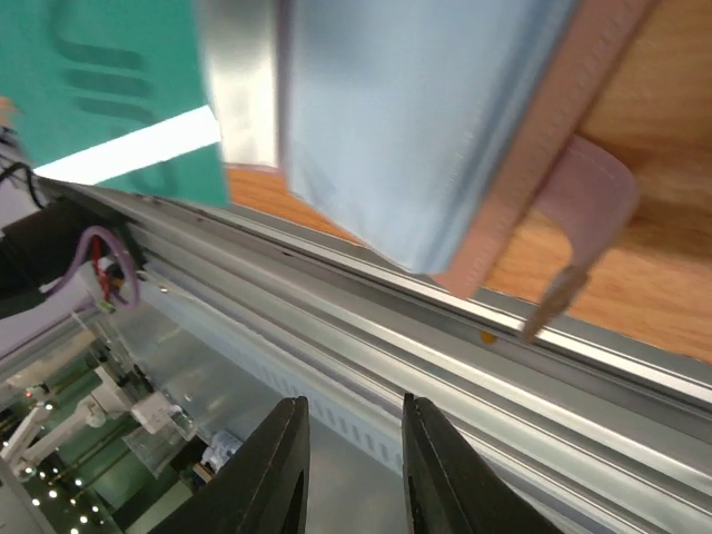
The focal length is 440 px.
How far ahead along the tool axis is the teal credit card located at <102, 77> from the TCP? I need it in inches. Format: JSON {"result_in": 1.1}
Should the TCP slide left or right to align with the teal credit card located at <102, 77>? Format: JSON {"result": "left"}
